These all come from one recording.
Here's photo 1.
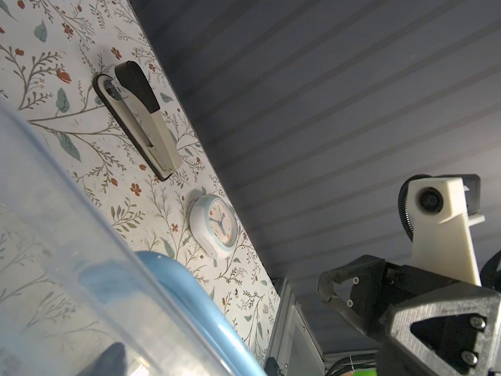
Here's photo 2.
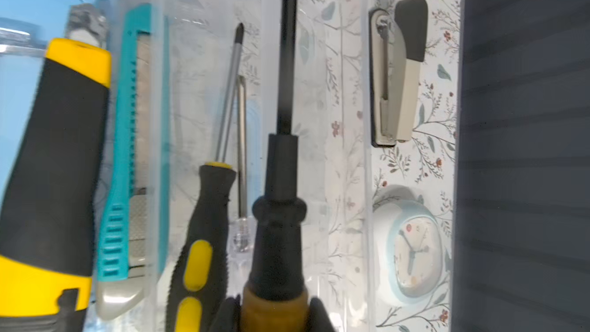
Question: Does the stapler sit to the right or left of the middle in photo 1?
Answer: left

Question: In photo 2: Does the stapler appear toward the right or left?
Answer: right

